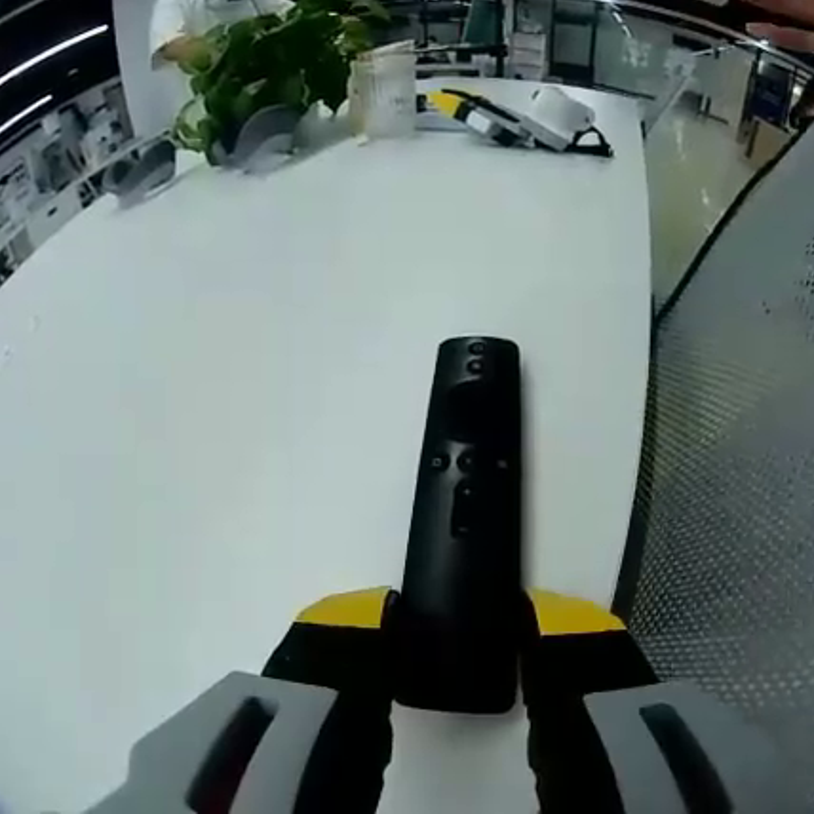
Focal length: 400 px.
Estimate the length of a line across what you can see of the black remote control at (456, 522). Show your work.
Actual span ≈ 3.3 cm
Edges: (413, 519), (519, 528)
Apparent span = √((519 - 413)² + (528 - 519)²) = 106 px
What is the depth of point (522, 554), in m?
0.129
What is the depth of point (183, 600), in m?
0.116
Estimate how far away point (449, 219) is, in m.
0.291
